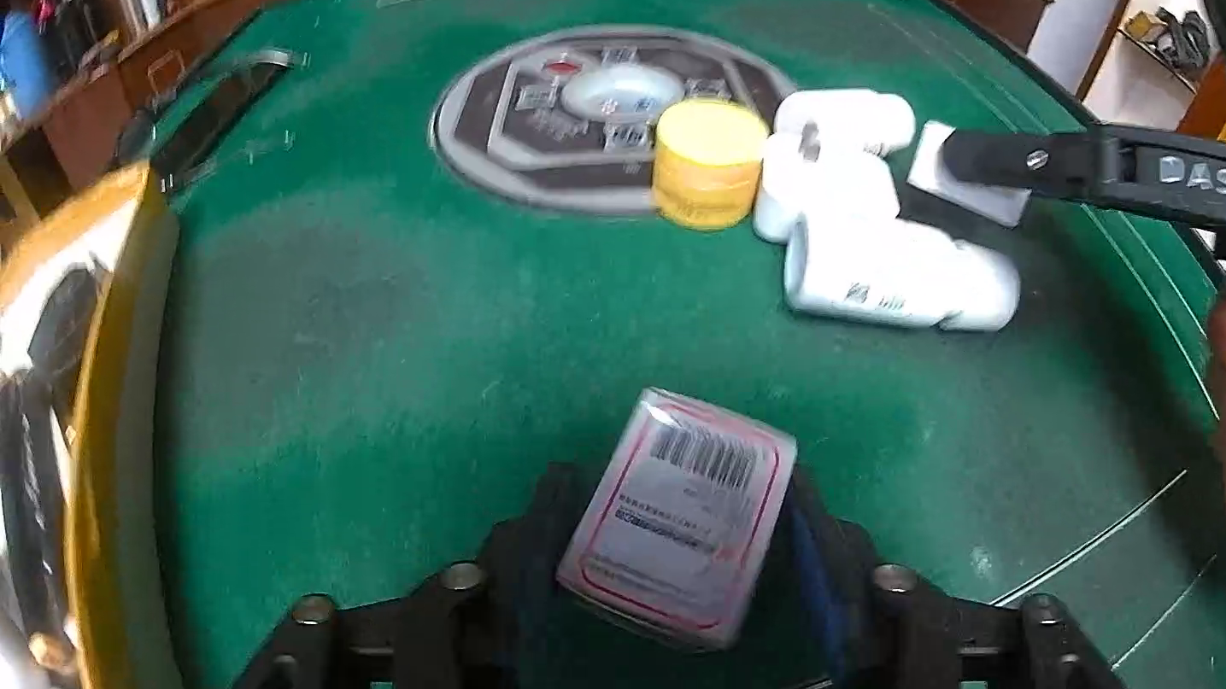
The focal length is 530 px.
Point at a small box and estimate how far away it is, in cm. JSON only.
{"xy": [683, 532], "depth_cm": 9.0}
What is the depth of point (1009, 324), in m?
0.179
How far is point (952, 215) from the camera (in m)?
0.214
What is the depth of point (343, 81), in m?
0.257
